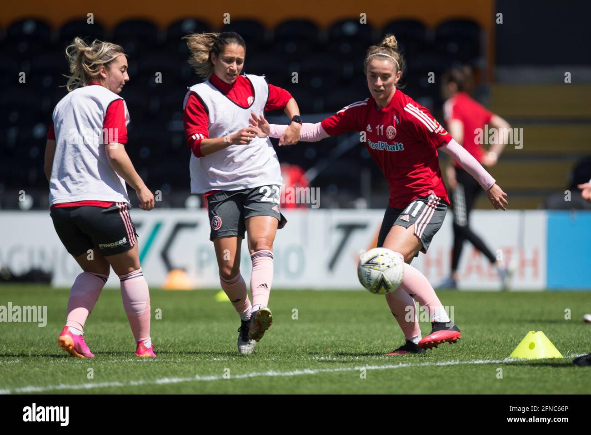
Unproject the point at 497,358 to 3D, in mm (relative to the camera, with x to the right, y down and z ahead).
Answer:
(1209, 842, 5348)

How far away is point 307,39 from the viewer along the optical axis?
55.2ft

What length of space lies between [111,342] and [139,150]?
29.0ft

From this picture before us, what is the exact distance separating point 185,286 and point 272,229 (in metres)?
6.32

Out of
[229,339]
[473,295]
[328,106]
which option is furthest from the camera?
[328,106]

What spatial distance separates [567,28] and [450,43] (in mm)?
3088

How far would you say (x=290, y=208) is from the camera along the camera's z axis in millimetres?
12883

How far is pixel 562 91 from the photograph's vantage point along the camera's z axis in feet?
55.3

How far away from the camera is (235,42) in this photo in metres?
5.75

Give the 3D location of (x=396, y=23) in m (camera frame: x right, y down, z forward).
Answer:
(1.89, -3.64, 16.80)

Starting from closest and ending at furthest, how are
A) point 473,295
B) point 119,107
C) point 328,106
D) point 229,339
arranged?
point 119,107, point 229,339, point 473,295, point 328,106

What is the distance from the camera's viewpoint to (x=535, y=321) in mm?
8000

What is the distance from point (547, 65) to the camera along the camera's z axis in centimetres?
1795

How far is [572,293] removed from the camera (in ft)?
36.3

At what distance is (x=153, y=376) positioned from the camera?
4480 mm

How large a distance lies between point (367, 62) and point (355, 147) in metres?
9.12

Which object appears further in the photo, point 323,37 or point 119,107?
point 323,37

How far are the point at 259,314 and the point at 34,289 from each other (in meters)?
7.07

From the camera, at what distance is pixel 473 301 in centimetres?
996

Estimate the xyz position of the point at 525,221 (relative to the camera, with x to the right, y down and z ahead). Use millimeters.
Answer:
(3048, 51, 11828)

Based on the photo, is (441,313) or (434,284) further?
(434,284)

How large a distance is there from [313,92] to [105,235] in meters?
10.7

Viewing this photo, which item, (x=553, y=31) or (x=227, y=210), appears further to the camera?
(x=553, y=31)
